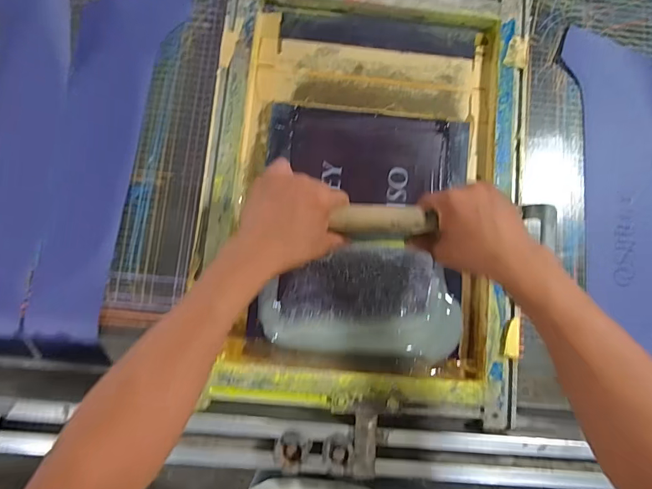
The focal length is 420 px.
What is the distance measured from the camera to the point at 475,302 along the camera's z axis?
0.531 metres

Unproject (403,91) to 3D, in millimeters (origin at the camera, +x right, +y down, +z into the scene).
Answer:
(107, -208, 555)

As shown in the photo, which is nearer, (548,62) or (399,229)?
(399,229)

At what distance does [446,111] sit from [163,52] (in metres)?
0.386

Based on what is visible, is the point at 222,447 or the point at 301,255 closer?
the point at 301,255

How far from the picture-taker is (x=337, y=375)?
50.6 cm

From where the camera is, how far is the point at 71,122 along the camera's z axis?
0.558 metres

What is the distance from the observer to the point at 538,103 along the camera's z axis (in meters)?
0.560

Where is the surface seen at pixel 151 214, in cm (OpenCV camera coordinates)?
(-22.1, -4.0, 55.1)

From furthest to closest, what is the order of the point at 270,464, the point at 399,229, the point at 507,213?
the point at 270,464, the point at 399,229, the point at 507,213

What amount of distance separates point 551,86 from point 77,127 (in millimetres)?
637

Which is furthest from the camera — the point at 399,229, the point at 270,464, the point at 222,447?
the point at 222,447

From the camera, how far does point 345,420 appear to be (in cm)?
50.4

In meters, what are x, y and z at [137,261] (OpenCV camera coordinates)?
(-0.234, 0.020, 0.546)

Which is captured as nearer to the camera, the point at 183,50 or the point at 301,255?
the point at 301,255

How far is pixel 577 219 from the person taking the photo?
54.7 cm

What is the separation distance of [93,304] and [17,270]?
0.105m

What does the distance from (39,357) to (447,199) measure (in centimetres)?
54.6

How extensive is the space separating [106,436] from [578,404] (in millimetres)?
350

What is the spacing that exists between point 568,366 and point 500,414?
206 mm

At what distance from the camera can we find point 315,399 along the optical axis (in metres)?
0.508

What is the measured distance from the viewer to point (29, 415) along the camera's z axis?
515mm

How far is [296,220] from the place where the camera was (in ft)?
1.240
